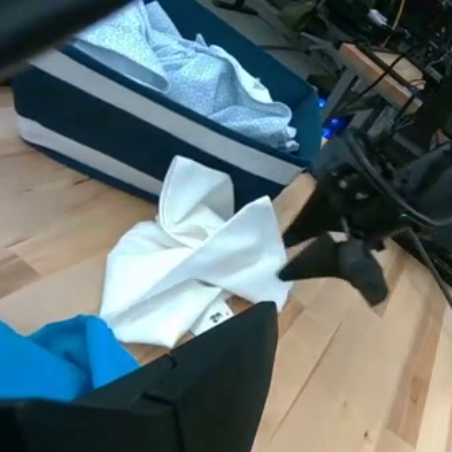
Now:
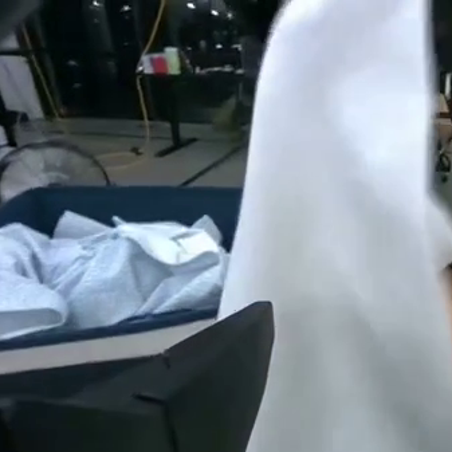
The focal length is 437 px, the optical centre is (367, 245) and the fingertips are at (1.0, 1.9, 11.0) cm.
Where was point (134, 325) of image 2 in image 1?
[211, 124]
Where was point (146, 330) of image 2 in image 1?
[217, 133]
